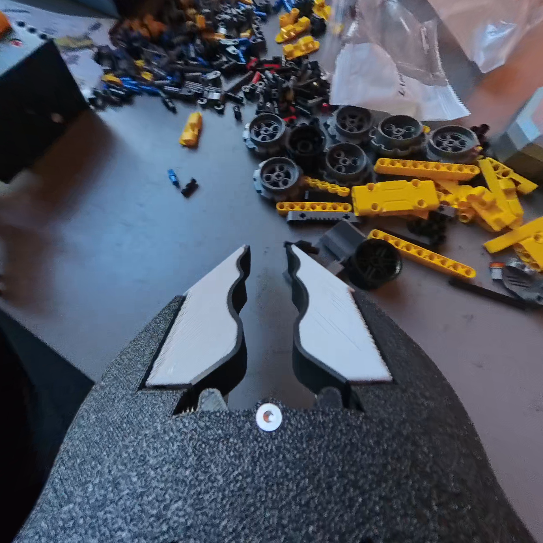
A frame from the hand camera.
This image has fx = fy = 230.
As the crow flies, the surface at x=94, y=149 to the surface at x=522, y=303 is 14.0 in.
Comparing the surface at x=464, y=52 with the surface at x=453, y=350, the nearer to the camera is the surface at x=453, y=350.
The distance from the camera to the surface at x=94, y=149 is 8.2 in.
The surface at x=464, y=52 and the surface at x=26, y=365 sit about 20.4 in from each other.
